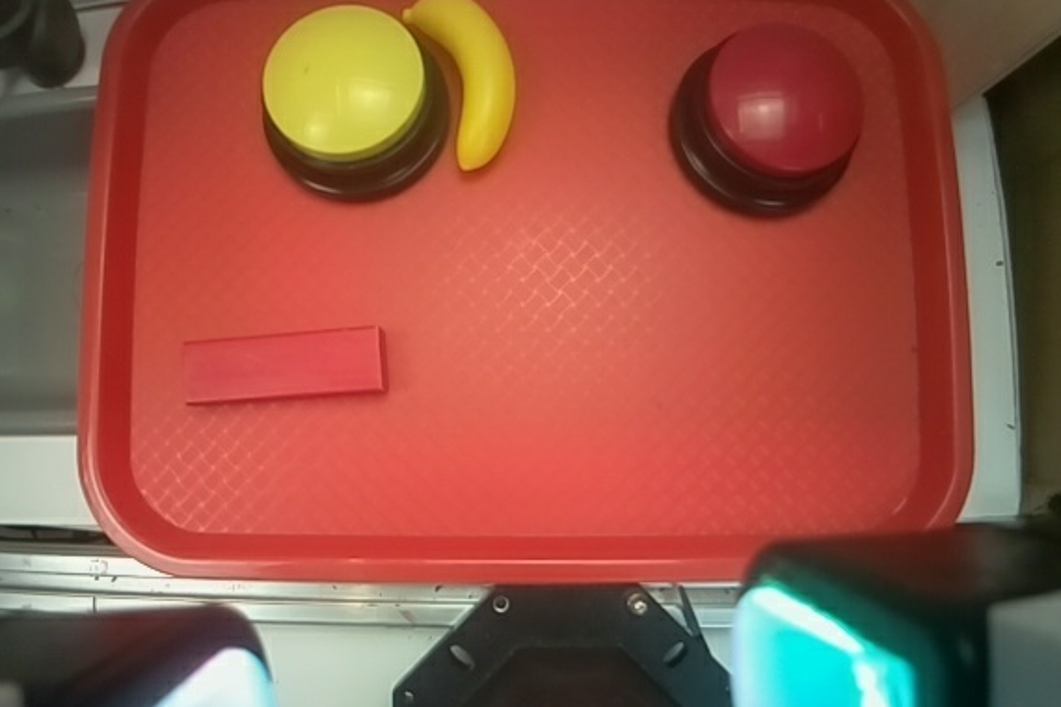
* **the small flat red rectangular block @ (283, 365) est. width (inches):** 1
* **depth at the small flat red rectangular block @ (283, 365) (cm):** 28
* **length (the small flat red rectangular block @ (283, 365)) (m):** 0.09
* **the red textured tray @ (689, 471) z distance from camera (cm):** 28
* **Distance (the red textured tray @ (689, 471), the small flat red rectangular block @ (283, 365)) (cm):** 19
